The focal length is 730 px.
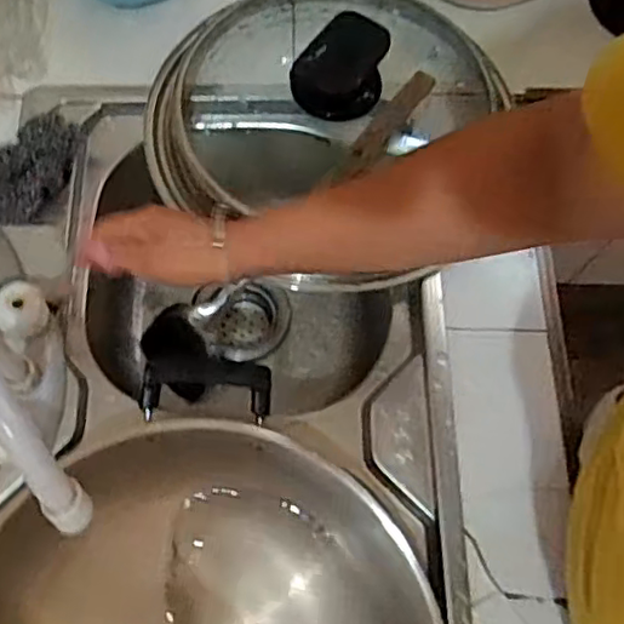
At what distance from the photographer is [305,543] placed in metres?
0.630

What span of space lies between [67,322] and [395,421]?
298 mm

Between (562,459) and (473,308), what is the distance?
5.55 inches

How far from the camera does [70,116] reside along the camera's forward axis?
684mm

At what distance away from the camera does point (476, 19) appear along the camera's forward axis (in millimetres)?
752

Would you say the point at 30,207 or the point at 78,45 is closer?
the point at 30,207

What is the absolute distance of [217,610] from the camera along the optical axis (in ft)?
2.034

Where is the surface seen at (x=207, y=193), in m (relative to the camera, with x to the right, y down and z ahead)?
(-0.096, -0.107, 0.646)

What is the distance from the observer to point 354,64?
62.5 centimetres

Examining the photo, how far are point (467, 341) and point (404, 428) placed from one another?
0.095 meters

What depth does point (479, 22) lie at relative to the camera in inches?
29.71

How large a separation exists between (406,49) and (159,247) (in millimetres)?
368

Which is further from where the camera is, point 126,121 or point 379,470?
point 126,121

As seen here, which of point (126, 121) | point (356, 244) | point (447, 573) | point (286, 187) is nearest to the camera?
point (356, 244)

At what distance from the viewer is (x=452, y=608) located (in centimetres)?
57.6

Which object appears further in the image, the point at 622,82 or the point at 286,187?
the point at 286,187

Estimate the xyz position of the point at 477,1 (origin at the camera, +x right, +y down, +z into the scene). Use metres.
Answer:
(0.158, -0.306, 0.739)

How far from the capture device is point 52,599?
0.655 meters

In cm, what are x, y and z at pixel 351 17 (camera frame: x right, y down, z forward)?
(3.0, -24.8, 61.7)

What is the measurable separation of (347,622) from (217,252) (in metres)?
0.334

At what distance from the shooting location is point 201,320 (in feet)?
2.401

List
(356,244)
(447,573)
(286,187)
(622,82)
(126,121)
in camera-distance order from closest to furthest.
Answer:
1. (622,82)
2. (356,244)
3. (447,573)
4. (126,121)
5. (286,187)

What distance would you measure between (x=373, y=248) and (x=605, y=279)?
0.845ft
